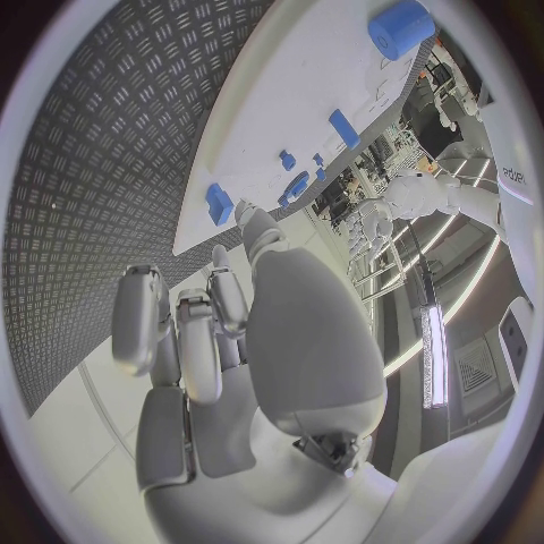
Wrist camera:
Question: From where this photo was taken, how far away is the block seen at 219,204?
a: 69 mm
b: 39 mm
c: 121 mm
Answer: c

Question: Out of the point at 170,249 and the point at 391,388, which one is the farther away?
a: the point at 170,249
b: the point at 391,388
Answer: b

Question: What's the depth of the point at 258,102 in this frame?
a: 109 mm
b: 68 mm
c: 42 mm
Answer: b

